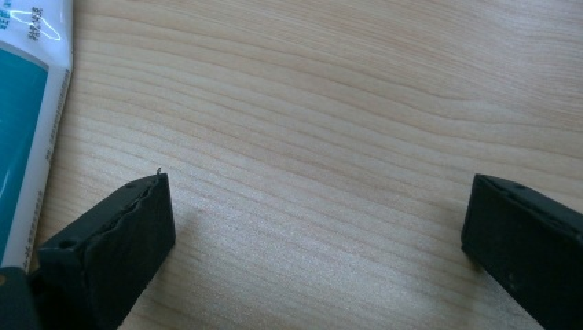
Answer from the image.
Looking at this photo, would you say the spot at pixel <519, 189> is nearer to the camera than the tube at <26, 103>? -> Yep
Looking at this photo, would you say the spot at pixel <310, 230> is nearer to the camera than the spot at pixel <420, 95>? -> Yep
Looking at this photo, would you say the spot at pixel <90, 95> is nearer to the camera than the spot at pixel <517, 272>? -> Nope
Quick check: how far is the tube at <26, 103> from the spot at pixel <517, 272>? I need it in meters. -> 0.153 m
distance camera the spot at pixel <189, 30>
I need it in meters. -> 0.139 m
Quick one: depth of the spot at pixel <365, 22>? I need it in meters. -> 0.141 m
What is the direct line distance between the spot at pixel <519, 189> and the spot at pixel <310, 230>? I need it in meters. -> 0.057 m
